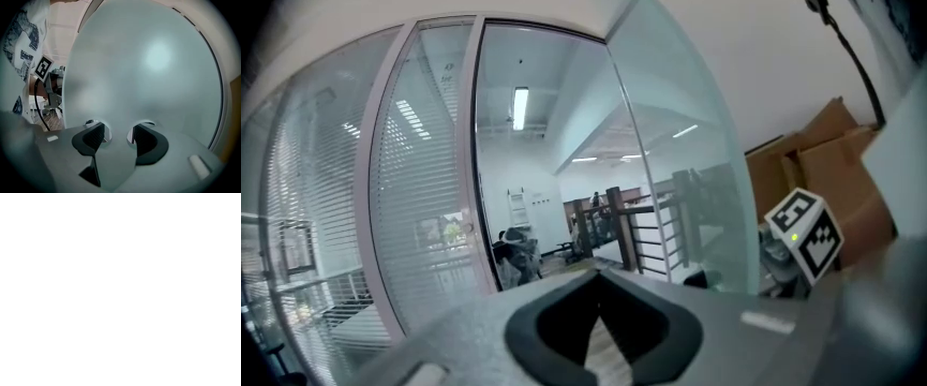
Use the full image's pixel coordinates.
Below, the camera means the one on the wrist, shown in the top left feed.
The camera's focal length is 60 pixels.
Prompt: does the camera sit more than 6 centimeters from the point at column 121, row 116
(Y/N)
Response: Y.

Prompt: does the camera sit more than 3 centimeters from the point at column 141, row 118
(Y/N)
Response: Y.

